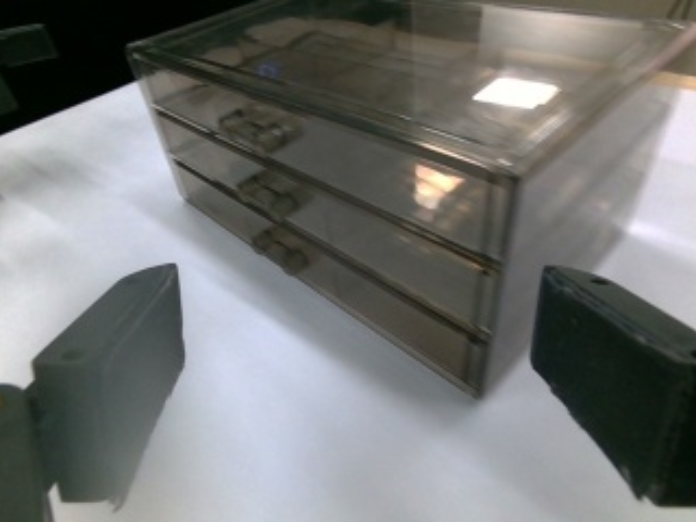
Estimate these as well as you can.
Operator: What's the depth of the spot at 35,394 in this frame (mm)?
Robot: Approximately 62 mm.
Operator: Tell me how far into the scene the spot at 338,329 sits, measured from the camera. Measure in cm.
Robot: Approximately 22.6 cm.
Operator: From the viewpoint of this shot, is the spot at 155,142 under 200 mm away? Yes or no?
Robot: No.
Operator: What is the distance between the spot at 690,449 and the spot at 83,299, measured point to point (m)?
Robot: Approximately 0.275 m.
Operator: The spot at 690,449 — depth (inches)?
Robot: Approximately 2.8 in.
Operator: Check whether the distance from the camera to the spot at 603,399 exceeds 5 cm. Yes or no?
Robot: Yes.
